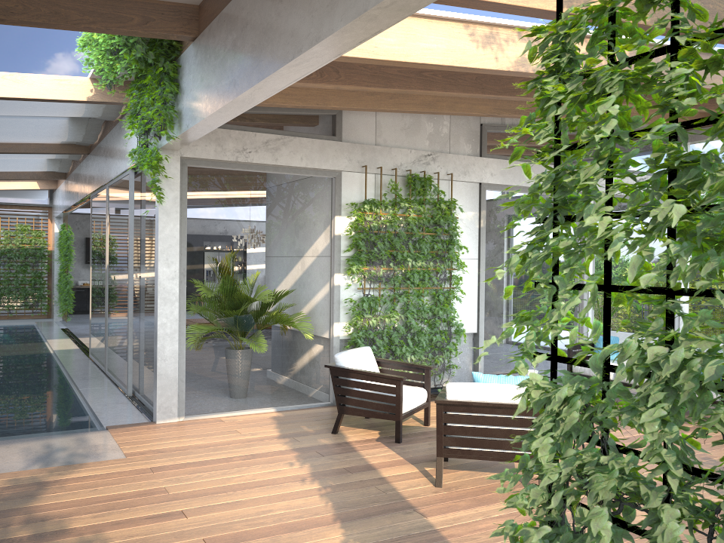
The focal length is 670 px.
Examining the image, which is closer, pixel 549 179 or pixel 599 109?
pixel 599 109

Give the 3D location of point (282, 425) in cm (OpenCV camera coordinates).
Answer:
(-78, 152, 658)

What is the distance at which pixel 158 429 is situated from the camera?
6.36m

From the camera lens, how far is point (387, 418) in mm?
6047

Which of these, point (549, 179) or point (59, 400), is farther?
point (59, 400)

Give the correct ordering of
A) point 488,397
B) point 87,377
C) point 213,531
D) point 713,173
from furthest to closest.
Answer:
point 87,377 → point 488,397 → point 213,531 → point 713,173

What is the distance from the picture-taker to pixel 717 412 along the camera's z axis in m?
1.58

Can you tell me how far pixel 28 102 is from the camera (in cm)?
788

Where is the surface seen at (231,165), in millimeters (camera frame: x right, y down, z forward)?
(-1350, -1099, 6921)

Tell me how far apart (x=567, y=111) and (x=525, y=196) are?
0.28 metres

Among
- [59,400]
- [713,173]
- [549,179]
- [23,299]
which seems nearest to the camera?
[713,173]

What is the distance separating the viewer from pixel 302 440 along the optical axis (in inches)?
238

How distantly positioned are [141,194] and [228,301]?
189 centimetres

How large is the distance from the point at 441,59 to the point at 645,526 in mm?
4427

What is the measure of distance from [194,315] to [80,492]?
2.45m

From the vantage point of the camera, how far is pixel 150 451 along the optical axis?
18.5ft

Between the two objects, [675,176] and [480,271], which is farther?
[480,271]

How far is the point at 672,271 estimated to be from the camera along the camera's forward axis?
5.59ft

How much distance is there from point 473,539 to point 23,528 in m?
2.67

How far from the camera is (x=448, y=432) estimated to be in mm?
4843

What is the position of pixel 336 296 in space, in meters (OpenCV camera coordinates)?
(-0.29, 0.28, 7.54)

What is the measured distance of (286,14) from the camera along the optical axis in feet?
12.1

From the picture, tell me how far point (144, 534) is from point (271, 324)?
3444 millimetres
